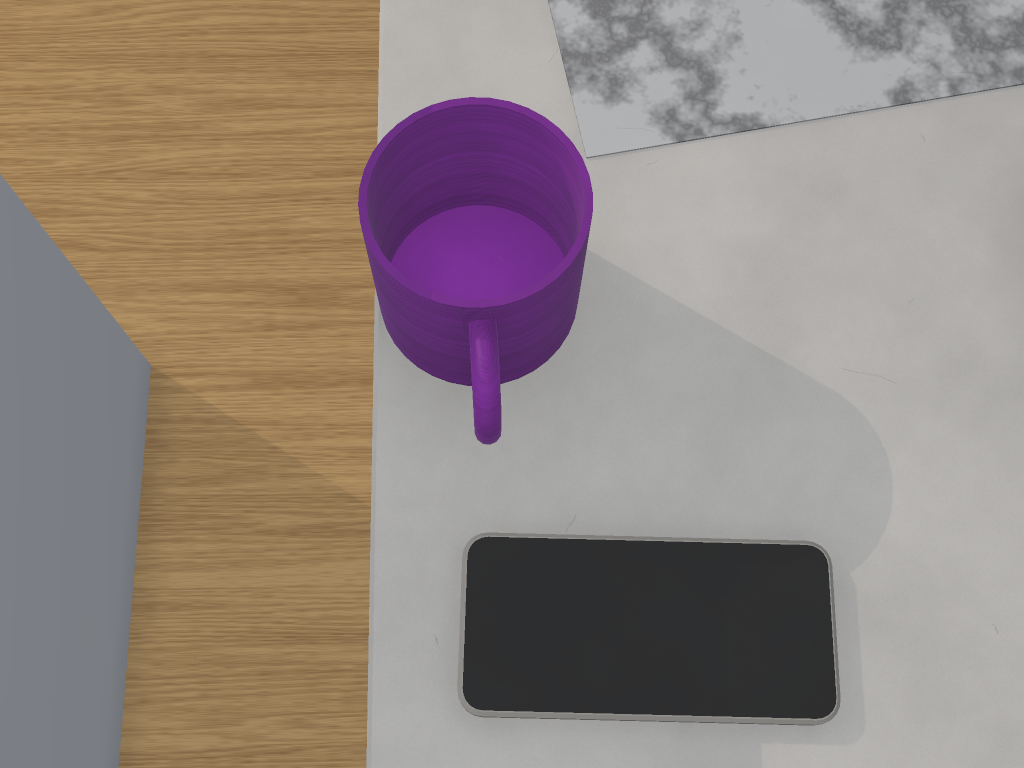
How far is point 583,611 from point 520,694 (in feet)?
0.127

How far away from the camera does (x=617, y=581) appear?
1.516ft

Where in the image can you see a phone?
[648,629]

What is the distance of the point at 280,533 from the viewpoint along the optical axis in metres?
1.401

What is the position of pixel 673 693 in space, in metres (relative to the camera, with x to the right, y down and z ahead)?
(0.060, 0.114, 0.449)

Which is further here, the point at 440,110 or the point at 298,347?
the point at 298,347

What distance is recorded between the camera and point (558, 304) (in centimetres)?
44.8

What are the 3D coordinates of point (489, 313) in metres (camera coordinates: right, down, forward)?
(-0.008, -0.024, 0.423)

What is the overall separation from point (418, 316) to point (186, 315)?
111.2cm

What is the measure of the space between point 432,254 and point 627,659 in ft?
0.602

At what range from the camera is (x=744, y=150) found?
0.532 m

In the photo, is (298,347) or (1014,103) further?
(298,347)

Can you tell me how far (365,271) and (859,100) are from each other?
3.367ft

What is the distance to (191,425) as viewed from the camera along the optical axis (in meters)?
1.442

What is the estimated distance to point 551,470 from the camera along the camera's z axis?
484 mm

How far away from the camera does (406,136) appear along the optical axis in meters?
0.445

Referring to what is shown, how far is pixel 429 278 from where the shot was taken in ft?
1.661

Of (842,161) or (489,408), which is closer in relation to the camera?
(489,408)
